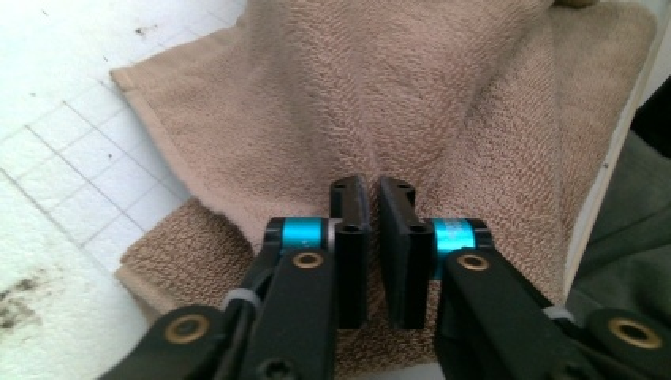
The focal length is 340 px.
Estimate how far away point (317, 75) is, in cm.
12.9
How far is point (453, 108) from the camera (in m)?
0.144
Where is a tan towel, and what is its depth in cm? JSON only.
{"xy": [458, 97], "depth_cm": 14.7}
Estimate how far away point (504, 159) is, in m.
0.148
